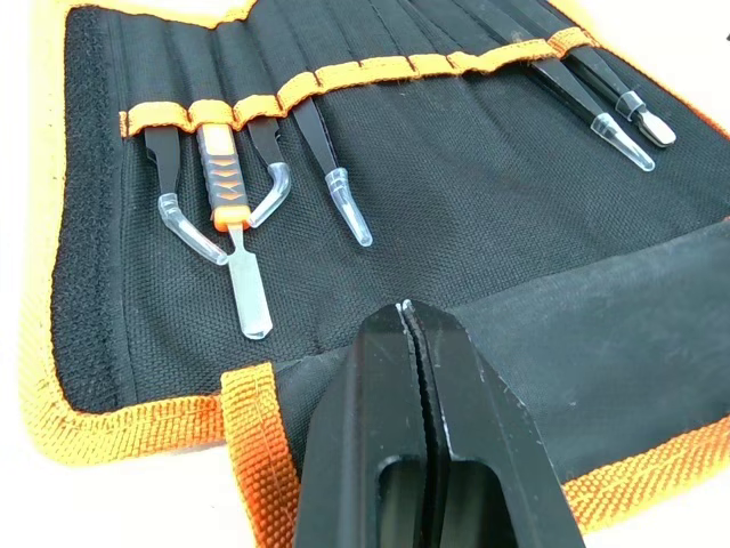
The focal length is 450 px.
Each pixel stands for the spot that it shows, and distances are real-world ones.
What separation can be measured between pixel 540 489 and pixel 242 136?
4.88 inches

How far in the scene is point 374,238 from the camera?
12.0 cm

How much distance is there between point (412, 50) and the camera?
164 millimetres

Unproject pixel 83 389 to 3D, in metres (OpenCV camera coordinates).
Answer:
(-0.058, 0.024, 0.092)

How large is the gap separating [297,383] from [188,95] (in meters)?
0.105

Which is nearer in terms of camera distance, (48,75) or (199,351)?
(199,351)

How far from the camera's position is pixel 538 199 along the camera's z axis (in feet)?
0.434

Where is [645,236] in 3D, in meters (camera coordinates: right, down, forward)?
(0.079, -0.010, 0.126)

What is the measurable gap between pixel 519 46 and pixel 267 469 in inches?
6.65

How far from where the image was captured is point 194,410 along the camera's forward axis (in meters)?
0.092

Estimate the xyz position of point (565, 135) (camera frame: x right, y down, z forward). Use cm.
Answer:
(6.7, -4.6, 15.0)

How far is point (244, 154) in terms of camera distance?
13.5cm

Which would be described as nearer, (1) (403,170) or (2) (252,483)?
(2) (252,483)

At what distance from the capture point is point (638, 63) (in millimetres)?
174

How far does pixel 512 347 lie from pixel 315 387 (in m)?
0.045

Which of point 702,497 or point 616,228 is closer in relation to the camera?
point 702,497

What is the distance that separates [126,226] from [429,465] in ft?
0.314

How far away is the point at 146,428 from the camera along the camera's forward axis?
0.090m

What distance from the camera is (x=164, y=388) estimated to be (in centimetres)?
9.4

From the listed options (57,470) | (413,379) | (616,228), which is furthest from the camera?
(616,228)

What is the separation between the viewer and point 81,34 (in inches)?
5.88

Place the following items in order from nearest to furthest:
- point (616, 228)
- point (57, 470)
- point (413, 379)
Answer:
point (413, 379) → point (57, 470) → point (616, 228)
